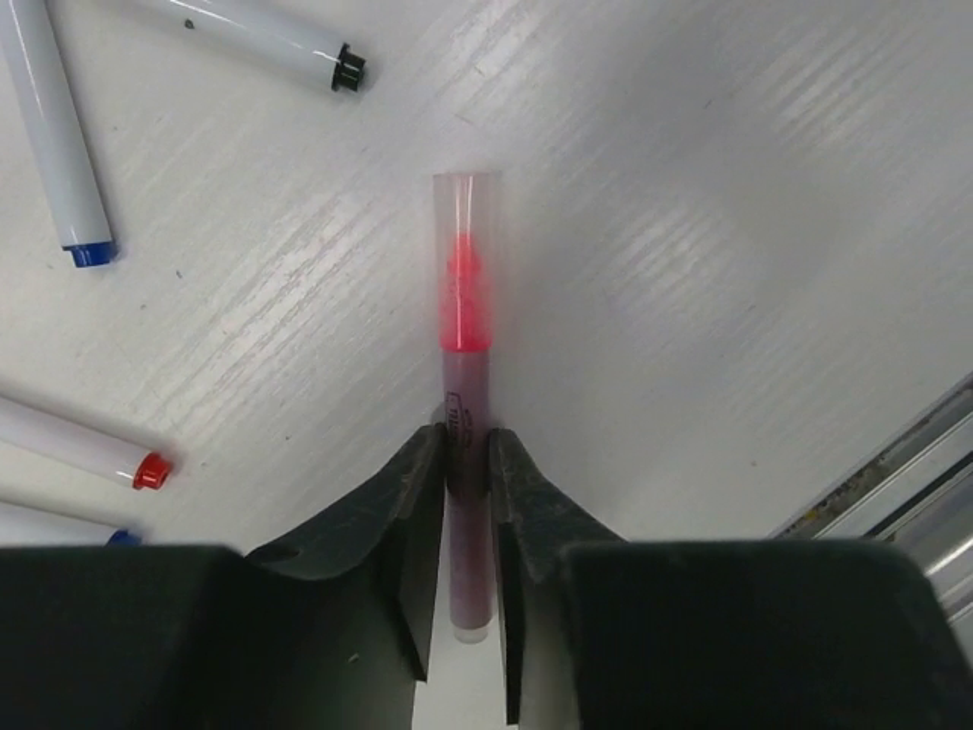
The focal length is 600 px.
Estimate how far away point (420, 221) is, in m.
0.135
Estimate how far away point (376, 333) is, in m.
0.142
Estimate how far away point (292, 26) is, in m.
0.123
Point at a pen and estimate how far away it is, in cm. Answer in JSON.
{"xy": [464, 206], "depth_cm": 13.3}
